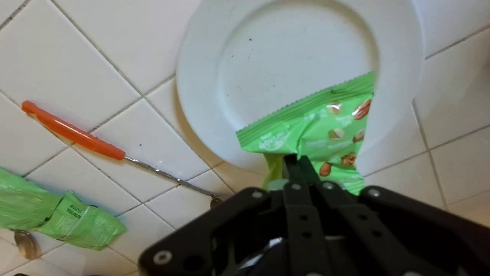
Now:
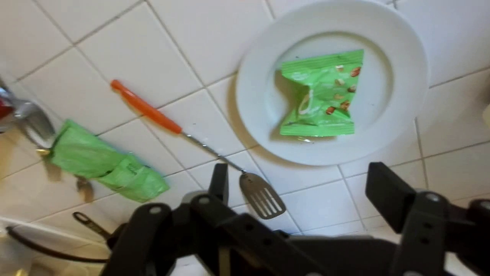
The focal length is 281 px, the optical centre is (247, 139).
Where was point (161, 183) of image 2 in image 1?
[115, 224]
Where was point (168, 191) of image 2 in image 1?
[126, 233]
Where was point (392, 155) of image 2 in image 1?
[390, 151]
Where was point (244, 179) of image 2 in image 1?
[215, 204]
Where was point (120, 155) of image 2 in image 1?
[57, 196]
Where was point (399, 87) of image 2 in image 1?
[387, 61]
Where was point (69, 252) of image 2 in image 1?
out of view
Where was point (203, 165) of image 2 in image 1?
[162, 195]
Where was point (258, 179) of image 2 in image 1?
hidden
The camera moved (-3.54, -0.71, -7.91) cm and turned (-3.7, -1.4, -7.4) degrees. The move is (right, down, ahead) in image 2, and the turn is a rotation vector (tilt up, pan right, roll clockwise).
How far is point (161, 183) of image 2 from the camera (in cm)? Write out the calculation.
Match in image 1: (115, 224)
Lens distortion: small
With the camera's turn undone = (115, 224) rotated by (3.7, 1.4, 7.4) degrees = (117, 187)
Parallax in x = 117 - 161 = -44 px
Pixels from centre = 117 - 247 = -130 px
Depth = (focal length * move right - pixels from centre * move ahead) / parallax = (281 * (-3.54) - (-130) * (-7.91)) / (-44) = (-994.74 - 1028.3) / (-44) = -2023.04 / (-44) = 46.0 cm
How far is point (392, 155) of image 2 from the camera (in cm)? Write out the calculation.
Match in image 1: (390, 151)
Lens distortion: small
With the camera's turn undone = (390, 151) rotated by (3.7, 1.4, 7.4) degrees = (397, 152)
Parallax in x = 397 - 392 = 5 px, too small to triangulate
Depth by eye ~ 39.6 cm
